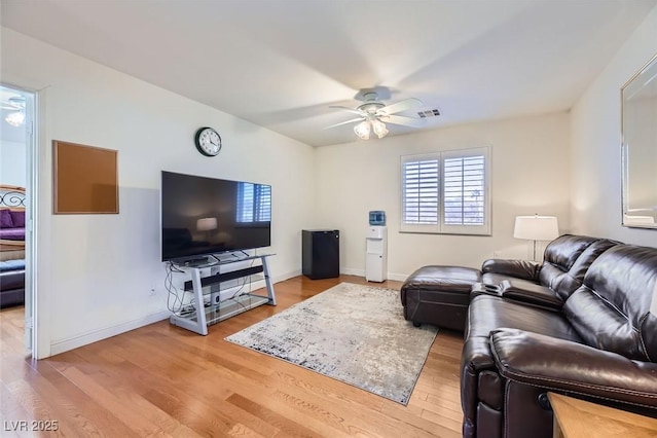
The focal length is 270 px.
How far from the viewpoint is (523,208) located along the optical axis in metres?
3.84

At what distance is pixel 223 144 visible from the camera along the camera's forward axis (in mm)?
3714

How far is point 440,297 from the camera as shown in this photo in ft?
8.88

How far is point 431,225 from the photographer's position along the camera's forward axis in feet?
14.6

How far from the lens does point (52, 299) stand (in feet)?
7.52

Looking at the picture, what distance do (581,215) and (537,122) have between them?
4.63 ft

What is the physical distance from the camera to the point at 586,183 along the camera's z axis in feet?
9.77

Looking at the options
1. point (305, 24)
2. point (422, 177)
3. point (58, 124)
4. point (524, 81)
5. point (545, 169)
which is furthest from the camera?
point (422, 177)

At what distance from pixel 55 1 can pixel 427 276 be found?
370 cm

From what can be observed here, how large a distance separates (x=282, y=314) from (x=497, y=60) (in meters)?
3.32

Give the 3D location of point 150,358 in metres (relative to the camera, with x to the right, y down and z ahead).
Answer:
(-1.46, 1.15, 2.25)

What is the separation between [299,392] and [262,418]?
0.30 metres

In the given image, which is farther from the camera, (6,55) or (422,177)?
(422,177)

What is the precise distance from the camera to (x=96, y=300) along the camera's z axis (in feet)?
8.36

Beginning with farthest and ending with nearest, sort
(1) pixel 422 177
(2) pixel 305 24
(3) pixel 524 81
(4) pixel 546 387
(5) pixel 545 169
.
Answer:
1. (1) pixel 422 177
2. (5) pixel 545 169
3. (3) pixel 524 81
4. (2) pixel 305 24
5. (4) pixel 546 387

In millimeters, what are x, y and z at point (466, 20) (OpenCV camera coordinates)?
(953, -1376, 1882)

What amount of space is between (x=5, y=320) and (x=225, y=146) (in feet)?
10.1

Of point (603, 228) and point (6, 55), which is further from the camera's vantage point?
point (603, 228)

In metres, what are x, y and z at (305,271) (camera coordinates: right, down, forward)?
(-0.42, 0.98, 5.07)

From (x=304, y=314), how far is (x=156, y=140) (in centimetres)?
254

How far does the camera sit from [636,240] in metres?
2.01

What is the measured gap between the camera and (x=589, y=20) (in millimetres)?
1885

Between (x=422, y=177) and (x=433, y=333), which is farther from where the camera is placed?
(x=422, y=177)
